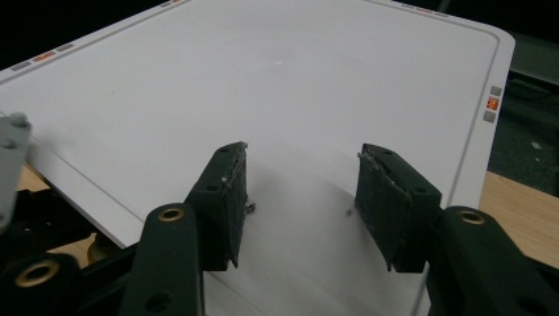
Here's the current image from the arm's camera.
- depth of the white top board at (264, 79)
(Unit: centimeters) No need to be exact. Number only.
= 17
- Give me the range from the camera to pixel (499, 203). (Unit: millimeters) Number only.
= 312
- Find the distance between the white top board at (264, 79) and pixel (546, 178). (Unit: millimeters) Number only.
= 1464
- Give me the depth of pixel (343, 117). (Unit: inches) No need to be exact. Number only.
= 6
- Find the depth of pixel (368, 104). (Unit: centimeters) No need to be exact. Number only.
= 15
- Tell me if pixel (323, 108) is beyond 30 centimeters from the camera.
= nope
